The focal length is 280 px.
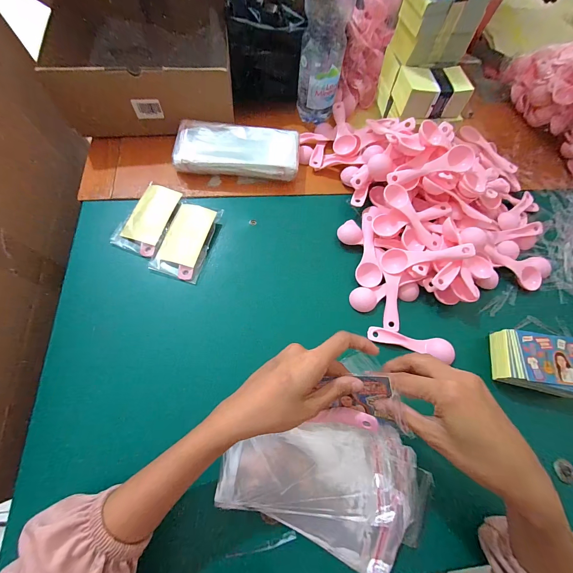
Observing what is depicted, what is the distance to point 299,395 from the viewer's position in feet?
0.727

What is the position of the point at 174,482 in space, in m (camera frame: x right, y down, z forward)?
(-0.086, 0.151, 0.215)

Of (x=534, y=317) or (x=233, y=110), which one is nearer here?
(x=534, y=317)

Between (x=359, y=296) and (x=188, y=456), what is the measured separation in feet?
0.888

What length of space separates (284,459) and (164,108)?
0.520 meters

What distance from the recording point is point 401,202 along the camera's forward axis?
0.390m

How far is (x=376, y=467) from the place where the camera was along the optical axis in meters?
0.301

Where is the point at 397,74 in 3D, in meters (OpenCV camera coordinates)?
(0.168, -0.320, 0.421)

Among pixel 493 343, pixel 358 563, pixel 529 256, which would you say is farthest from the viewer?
pixel 529 256

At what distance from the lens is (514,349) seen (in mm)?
339

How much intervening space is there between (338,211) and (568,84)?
17.92 inches

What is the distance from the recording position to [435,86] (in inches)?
15.37

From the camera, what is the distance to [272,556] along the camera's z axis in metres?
0.284

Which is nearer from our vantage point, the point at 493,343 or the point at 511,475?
the point at 511,475

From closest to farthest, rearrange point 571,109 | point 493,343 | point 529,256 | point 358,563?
point 358,563 → point 493,343 → point 529,256 → point 571,109

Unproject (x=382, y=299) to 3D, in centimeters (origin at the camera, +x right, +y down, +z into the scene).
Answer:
(13.4, 1.8, 38.8)

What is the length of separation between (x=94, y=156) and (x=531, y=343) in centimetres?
68.1

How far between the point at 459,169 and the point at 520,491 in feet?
1.192

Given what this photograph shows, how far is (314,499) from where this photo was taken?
291mm

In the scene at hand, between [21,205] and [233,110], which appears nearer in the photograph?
[21,205]

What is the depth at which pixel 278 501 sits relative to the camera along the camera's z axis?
28.9 centimetres

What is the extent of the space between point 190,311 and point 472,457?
33.0 centimetres

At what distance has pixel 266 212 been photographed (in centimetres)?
43.8
